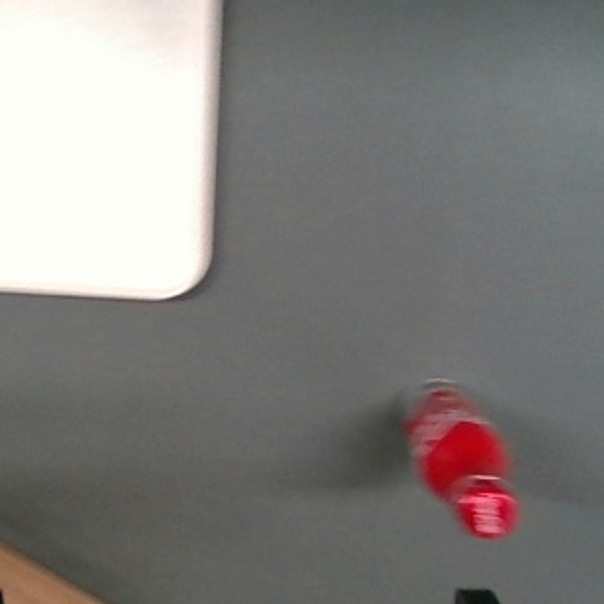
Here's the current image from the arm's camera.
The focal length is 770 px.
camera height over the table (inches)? The camera is at 22.3 inches.
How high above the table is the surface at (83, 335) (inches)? It's 0.0 inches up.
